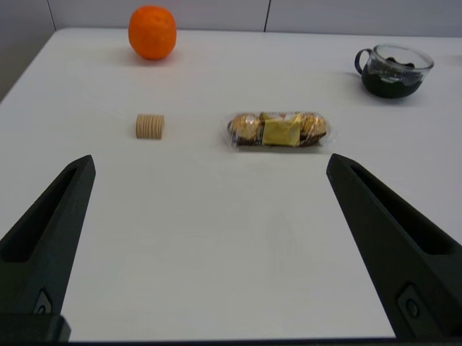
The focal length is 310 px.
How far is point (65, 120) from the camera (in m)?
0.386
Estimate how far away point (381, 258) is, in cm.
8.9
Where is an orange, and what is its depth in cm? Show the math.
Pixel: (152, 32)
Opposite edges: (128, 32), (176, 32)
Size in the image = 176 - 128 = 48 px
Real size ≈ 7.2 cm
Depth = focal length · real size / size in the image = 310 · 7.2 / 48 = 46.5 cm
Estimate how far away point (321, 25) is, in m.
0.581
